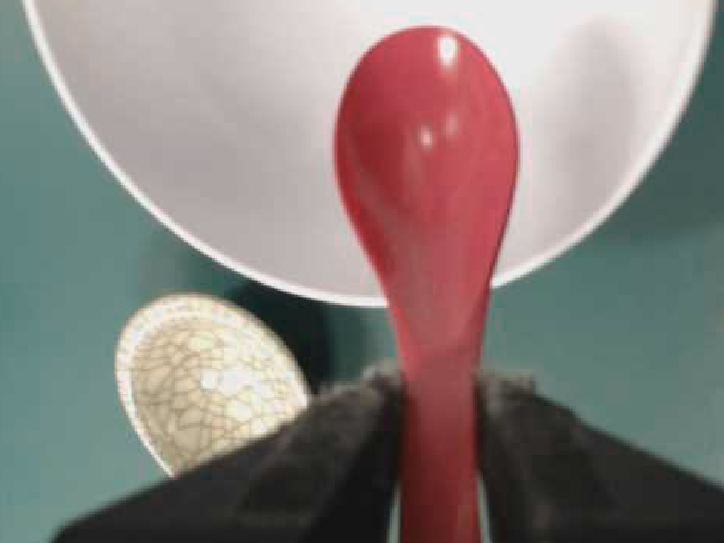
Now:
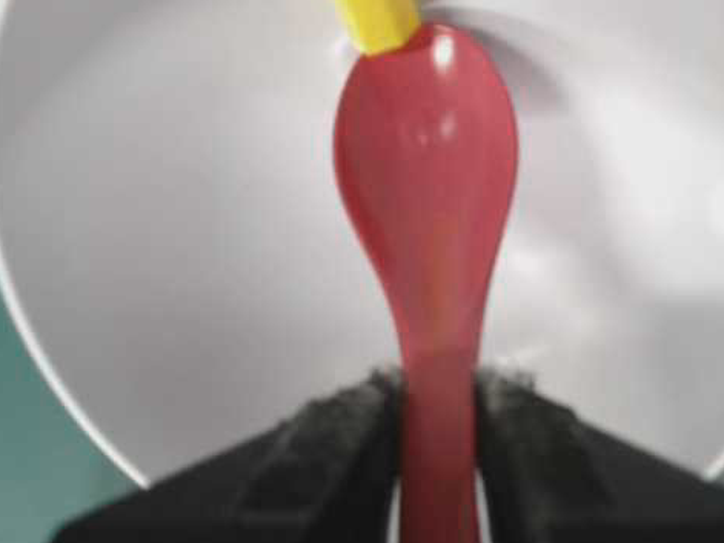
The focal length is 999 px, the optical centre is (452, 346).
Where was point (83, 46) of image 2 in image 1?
out of view
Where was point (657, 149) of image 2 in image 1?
out of view
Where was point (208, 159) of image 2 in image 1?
out of view
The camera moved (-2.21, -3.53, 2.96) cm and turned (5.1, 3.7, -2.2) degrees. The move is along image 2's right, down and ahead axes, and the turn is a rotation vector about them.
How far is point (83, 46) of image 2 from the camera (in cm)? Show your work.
In image 1: out of view, so can't triangulate
Depth ~ 18.9 cm
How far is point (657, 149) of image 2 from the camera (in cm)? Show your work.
In image 1: out of view, so can't triangulate
Depth ~ 20.6 cm
